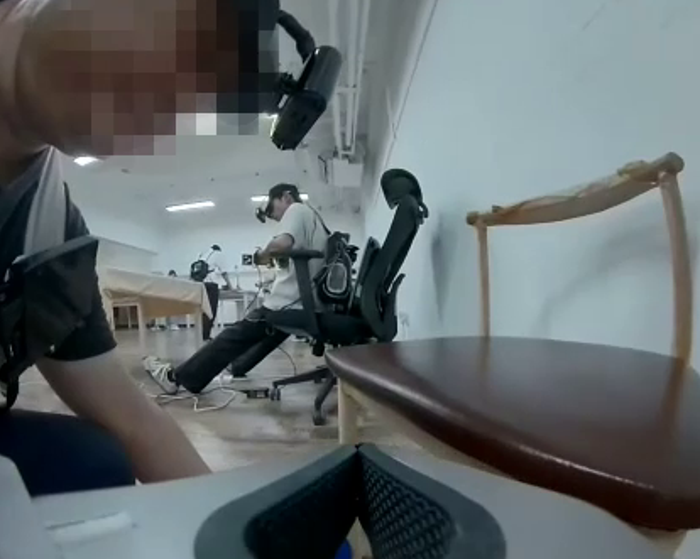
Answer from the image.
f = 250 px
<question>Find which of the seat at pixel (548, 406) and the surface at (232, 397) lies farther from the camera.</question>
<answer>surface at (232, 397)</answer>
